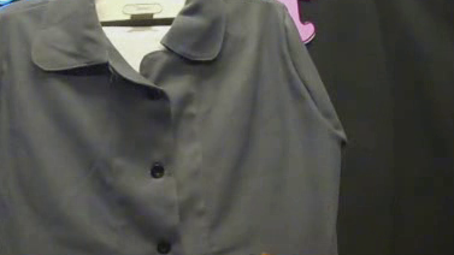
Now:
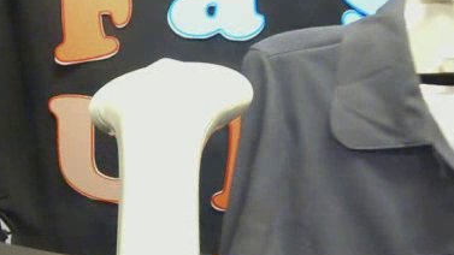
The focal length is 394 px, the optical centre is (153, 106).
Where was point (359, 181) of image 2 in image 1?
[57, 96]
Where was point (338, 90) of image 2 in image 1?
[40, 32]
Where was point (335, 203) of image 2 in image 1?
[37, 115]
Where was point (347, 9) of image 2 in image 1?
hidden
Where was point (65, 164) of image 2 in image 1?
out of view
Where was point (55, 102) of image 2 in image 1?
out of view
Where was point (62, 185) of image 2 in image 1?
out of view
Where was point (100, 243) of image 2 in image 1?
out of view
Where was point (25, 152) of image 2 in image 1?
out of view
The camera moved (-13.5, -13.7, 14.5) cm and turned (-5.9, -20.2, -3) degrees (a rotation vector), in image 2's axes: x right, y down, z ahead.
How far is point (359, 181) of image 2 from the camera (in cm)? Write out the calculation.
In image 1: (57, 96)
Lens distortion: too large to triangulate
Depth by eye ≈ 31.5 cm
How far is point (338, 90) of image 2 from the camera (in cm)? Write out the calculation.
In image 1: (40, 32)
Lens distortion: too large to triangulate
Depth by eye ≈ 33.4 cm
